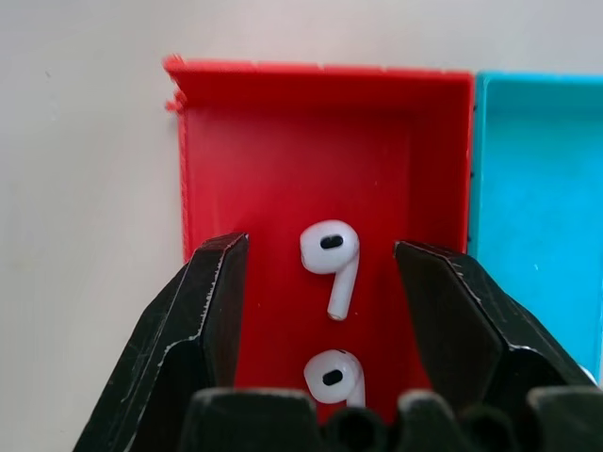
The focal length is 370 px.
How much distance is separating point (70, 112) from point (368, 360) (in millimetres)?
115

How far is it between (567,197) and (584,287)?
31 mm

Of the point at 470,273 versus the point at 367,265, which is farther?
the point at 367,265

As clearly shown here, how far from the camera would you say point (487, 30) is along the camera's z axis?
4.60 inches

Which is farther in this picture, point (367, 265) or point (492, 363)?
point (367, 265)

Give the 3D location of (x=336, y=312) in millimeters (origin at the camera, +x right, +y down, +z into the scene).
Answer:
(12, 26, 110)

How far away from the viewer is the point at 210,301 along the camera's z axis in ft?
0.216

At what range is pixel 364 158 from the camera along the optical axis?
0.113 meters

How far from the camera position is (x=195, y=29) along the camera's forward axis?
4.18 inches

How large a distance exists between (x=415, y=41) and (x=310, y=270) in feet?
0.254

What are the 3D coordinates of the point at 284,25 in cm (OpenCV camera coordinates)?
(-0.4, -5.9, 10.9)

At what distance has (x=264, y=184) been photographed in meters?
0.110

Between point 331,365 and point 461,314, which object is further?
point 331,365

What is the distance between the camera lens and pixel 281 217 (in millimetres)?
111

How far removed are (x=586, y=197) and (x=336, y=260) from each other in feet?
0.282

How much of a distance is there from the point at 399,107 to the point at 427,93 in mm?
15

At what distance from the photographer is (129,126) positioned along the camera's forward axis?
0.106 meters

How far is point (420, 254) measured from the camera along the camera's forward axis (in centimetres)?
8.8

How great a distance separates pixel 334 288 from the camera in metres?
0.111

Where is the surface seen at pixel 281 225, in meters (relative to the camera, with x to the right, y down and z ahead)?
(-0.005, 0.000, 0.112)
